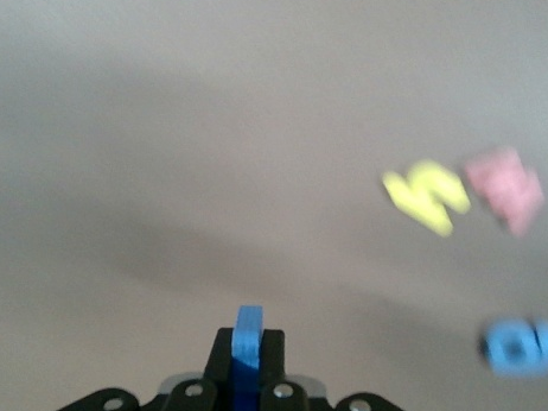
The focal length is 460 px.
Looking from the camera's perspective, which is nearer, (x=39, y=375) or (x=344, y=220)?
(x=344, y=220)

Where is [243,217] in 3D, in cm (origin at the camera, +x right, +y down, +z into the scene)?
(-1.6, 0.6, 24.3)

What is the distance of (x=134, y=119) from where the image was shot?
0.239m

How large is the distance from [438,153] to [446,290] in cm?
7.2

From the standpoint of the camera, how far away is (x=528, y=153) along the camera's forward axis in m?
0.222

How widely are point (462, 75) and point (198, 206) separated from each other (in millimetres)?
147

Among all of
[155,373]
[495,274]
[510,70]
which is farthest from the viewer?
[155,373]

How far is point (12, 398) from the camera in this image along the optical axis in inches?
11.11

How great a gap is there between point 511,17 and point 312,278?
0.160m

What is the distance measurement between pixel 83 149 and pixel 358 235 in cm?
15.3

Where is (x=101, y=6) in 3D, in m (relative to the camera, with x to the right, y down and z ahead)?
(-0.087, -0.100, 0.228)

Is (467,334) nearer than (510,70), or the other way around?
(510,70)

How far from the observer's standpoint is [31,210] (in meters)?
0.255

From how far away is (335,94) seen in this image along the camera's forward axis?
226 millimetres

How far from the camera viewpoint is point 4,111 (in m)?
0.245

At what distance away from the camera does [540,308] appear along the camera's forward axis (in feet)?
0.778

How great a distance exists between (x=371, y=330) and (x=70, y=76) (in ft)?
0.683

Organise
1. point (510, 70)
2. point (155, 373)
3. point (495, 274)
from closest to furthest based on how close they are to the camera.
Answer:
point (510, 70) < point (495, 274) < point (155, 373)

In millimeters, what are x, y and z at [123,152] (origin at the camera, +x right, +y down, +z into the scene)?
(-79, -28, 243)

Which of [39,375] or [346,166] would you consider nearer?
[346,166]

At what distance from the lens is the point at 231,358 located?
140mm

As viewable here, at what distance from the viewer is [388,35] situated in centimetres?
21.7

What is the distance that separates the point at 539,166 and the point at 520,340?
3.52 inches
